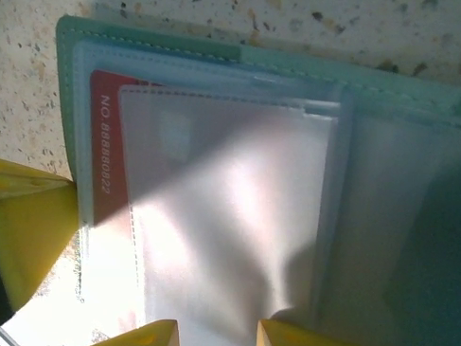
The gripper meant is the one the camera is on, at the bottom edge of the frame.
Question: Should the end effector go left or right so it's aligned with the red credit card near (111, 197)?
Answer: Confirmed: left.

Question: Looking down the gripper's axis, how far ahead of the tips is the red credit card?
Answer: That'd be 1.3 in.

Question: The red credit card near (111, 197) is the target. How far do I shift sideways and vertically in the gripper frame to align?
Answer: The gripper should go 1.3 in to the left and 0.9 in up.

